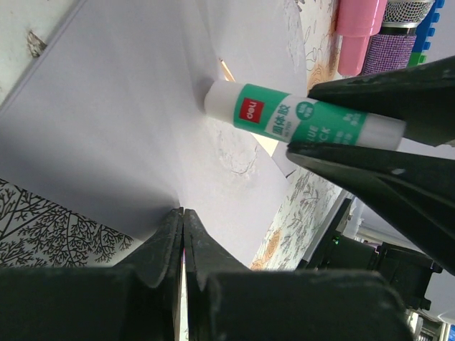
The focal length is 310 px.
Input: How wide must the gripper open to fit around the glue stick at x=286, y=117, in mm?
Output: 16 mm
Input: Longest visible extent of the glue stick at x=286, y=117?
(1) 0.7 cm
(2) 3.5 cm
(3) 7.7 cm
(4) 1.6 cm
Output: 3
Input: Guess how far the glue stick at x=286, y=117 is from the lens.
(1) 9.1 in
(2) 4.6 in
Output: 2
